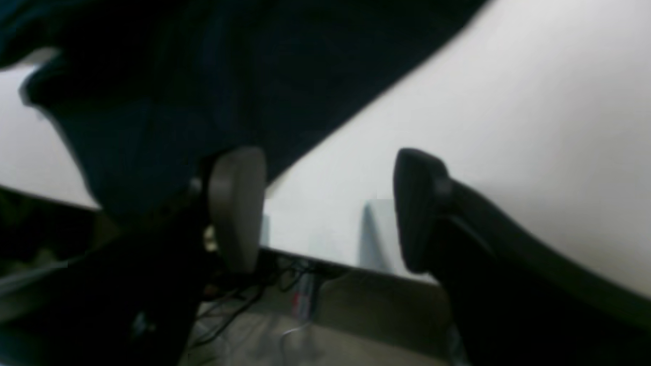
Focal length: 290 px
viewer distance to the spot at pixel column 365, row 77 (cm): 15
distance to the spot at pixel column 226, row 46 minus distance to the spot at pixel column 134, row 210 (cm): -3
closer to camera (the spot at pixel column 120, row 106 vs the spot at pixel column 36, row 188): spot at pixel column 120, row 106
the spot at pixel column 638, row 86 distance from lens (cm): 12
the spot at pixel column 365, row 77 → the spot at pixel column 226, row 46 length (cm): 8
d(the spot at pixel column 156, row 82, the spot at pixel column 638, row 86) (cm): 25
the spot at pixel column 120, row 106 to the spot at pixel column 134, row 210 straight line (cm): 7
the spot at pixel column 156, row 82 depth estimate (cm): 19
